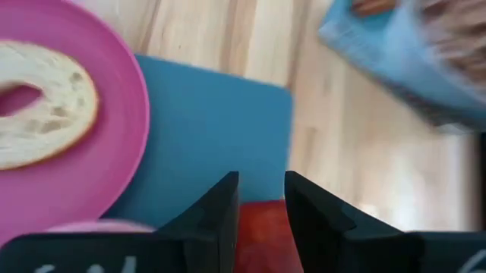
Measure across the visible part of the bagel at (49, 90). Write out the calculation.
Actual size ≈ 8.2 cm
Edges: (49, 48), (49, 157)
Apparent size = 157 - 48 = 109 px
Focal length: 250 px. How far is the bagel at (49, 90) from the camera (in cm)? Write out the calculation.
Depth = focal length * actual size / apparent size = 250 * 8.2 / 109 = 18.8 cm
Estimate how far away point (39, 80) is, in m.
0.179
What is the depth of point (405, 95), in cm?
27.4
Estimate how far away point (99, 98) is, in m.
0.196
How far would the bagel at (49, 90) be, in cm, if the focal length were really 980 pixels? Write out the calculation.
Depth = focal length * actual size / apparent size = 980 * 8.2 / 109 = 73.7 cm
